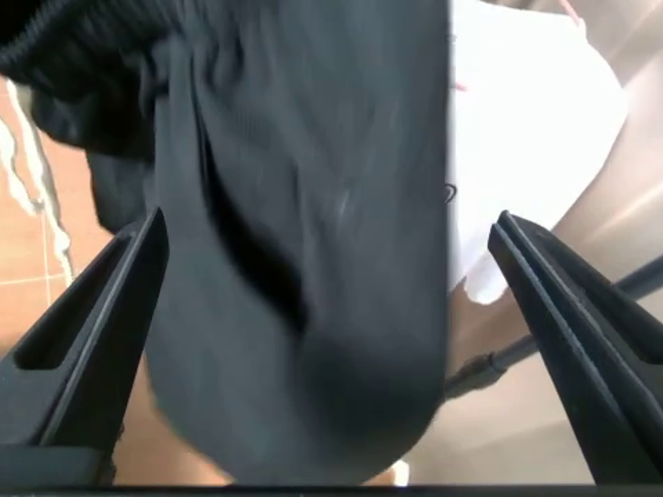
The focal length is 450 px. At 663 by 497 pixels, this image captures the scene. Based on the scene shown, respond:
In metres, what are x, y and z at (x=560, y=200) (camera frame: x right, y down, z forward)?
(0.317, -0.067, 0.643)

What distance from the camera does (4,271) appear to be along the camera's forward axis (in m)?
1.123

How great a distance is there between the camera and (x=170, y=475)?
1.088 m

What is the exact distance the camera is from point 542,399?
2.605 feet

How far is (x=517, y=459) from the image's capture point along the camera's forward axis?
88.3 cm

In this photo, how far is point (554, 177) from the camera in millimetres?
618

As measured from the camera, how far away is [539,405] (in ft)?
2.624

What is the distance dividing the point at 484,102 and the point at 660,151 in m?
0.201

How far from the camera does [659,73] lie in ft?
1.674

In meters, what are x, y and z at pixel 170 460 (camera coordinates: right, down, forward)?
(-0.405, 0.532, 1.081)

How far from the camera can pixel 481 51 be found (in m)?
0.514

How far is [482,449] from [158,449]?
765 millimetres

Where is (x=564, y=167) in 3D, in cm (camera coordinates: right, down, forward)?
(30.4, -10.7, 60.6)

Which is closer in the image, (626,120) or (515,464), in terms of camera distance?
(626,120)

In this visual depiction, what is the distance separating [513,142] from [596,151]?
0.107 metres

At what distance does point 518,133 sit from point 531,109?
33 millimetres

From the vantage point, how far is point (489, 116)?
0.570m

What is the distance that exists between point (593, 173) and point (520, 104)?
0.153 metres

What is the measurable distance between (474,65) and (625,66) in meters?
0.174
